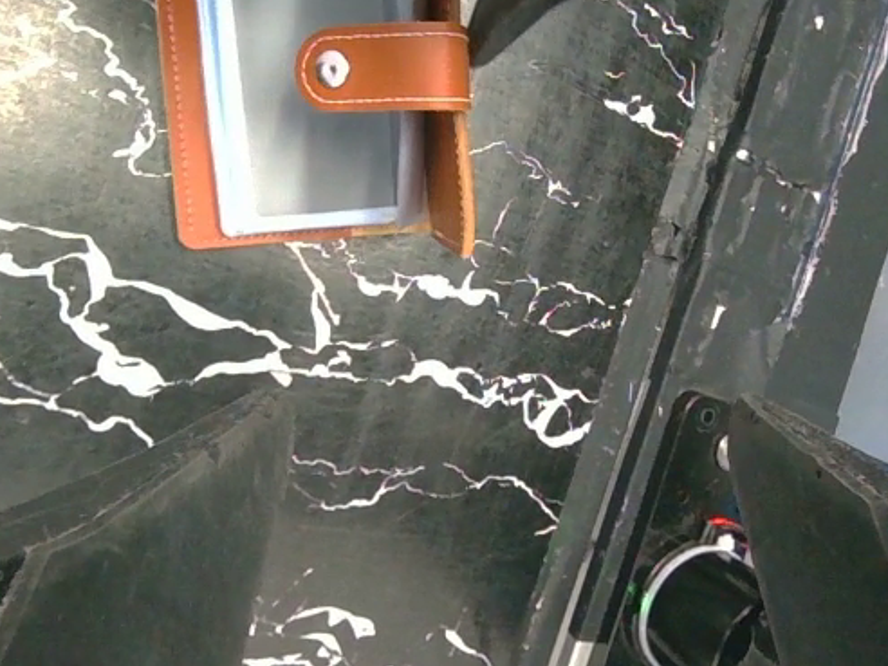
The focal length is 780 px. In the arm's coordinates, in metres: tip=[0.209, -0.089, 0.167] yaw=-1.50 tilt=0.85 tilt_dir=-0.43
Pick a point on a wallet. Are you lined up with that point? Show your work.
Wallet: at (376, 46)
Where the gripper would land if it went straight down: (308, 310)
Gap right in the picture: about 0.001 m
Gap up in the picture: about 0.079 m
Picture right, in the arm's axes = (cos(yaw), sin(yaw)) = (cos(-1.50), sin(-1.50)) = (0.071, -0.997)
Picture up, in the arm's axes = (-sin(yaw), cos(yaw)) = (0.997, 0.071)
Move = gap right * picture right + gap up * picture up = 0.001 * (0.071, -0.997) + 0.079 * (0.997, 0.071) = (0.079, 0.005) m
Target = tip + move = (0.209, -0.089) + (0.079, 0.005) = (0.288, -0.084) m
Distance to move = sqrt(0.079^2 + 0.005^2) = 0.079 m
Lined up (within 0.02 m)? 0.079 >= 0.02, so no
